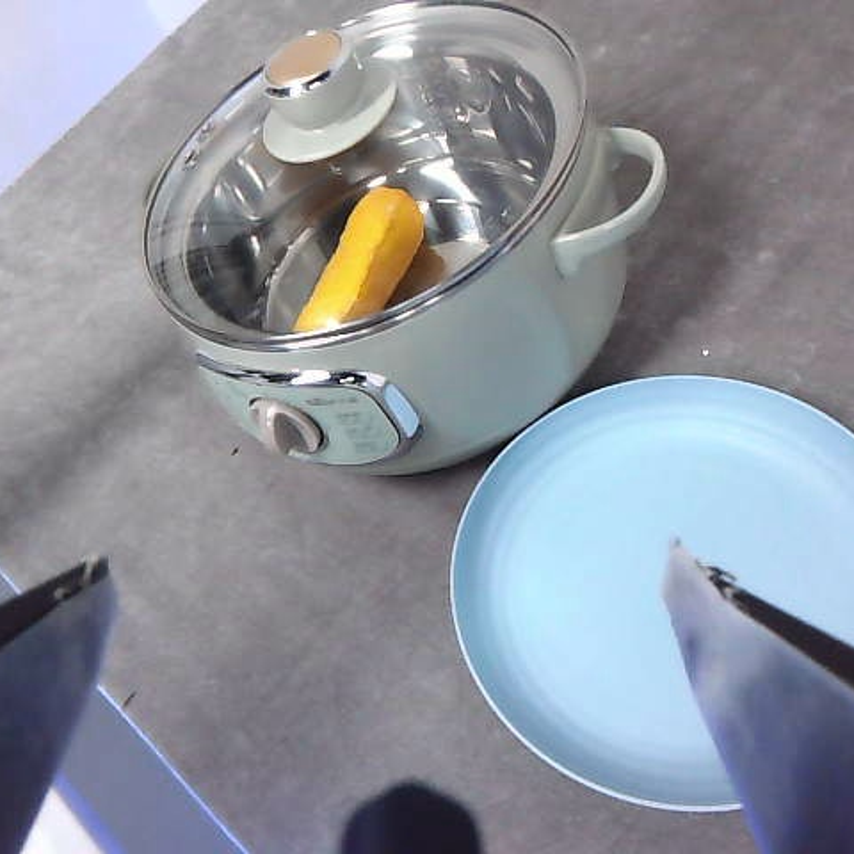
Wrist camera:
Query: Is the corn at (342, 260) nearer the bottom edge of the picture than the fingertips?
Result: no
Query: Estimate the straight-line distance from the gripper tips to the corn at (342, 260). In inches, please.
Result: 13.3 in
